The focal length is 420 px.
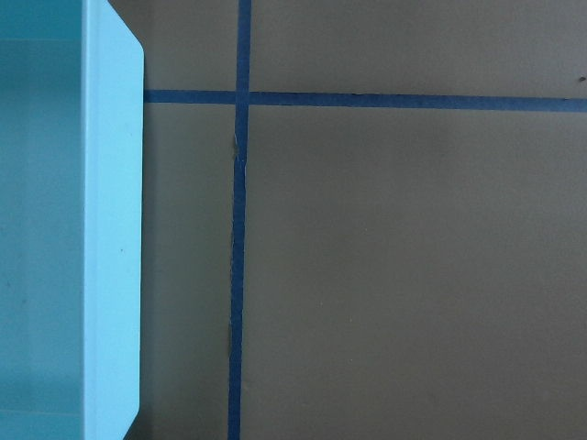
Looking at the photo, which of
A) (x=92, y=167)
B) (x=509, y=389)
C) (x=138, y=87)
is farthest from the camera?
(x=509, y=389)

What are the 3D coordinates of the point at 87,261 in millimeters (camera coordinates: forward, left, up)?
(232, 113, -24)

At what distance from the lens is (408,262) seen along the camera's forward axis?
13.33 inches

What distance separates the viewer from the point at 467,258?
337mm

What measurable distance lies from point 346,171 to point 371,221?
0.146 feet

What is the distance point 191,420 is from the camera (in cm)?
35.1

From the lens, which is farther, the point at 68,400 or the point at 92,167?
the point at 68,400

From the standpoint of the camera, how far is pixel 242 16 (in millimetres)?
329

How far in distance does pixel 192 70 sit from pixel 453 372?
1.048 ft

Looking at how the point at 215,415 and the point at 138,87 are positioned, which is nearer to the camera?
the point at 138,87

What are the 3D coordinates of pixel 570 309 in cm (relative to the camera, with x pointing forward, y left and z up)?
(33.8, -22.0, -7.3)

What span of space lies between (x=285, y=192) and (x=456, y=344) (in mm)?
184

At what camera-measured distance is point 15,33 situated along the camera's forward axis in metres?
0.324

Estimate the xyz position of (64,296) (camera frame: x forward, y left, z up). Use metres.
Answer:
(0.344, 0.187, -0.063)

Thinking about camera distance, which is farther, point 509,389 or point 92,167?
point 509,389

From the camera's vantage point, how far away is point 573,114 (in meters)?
0.328

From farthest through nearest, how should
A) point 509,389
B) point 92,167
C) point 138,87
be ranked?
point 509,389 → point 138,87 → point 92,167

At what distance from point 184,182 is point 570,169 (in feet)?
0.995

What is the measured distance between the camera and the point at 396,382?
345 millimetres

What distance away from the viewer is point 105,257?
0.847ft

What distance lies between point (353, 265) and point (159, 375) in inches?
7.22

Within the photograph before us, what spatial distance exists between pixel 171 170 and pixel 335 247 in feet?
0.476

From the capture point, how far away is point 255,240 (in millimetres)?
340
